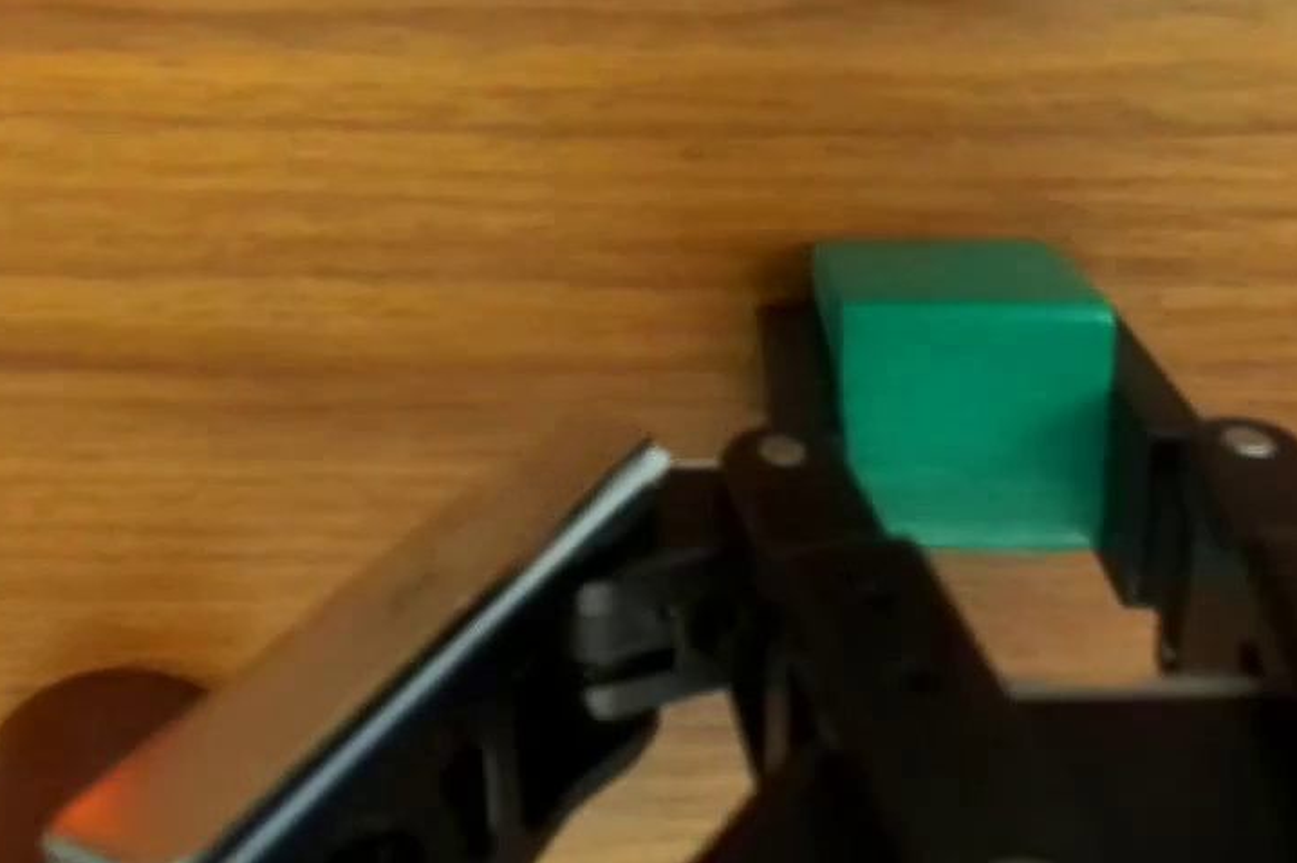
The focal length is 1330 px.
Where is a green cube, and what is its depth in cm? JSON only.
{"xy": [965, 318], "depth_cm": 14.5}
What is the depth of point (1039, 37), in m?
0.171
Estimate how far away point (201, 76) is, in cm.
16.8
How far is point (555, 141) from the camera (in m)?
0.172
